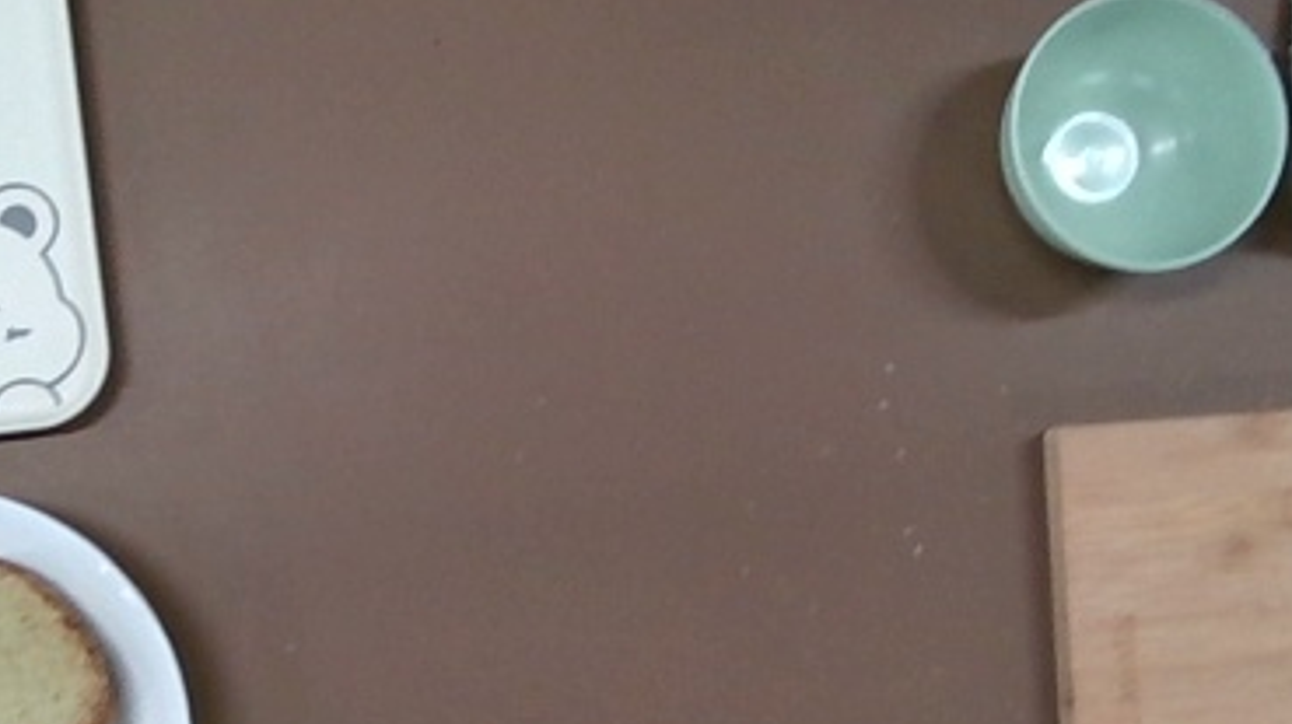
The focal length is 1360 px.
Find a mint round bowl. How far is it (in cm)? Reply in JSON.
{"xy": [1143, 127], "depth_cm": 60.5}
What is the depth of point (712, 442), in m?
0.62
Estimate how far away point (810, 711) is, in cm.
62.3
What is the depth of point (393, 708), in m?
0.62
